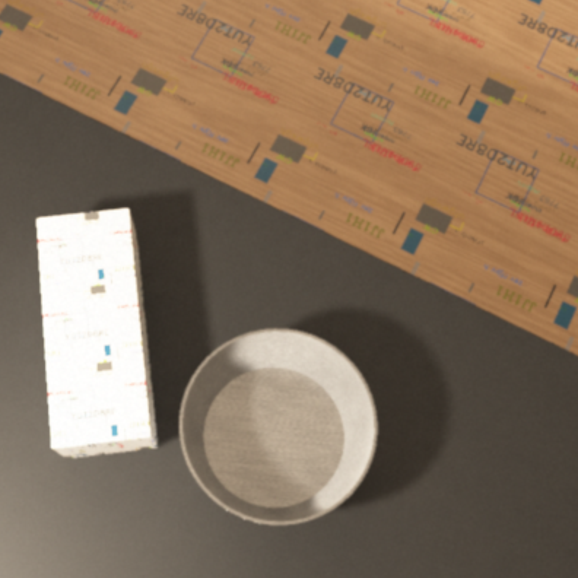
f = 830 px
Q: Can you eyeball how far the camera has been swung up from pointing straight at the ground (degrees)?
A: 19°
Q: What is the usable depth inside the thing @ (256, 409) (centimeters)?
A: 6 centimetres
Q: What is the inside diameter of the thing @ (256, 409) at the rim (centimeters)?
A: 15 centimetres
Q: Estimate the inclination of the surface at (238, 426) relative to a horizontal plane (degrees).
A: 0°
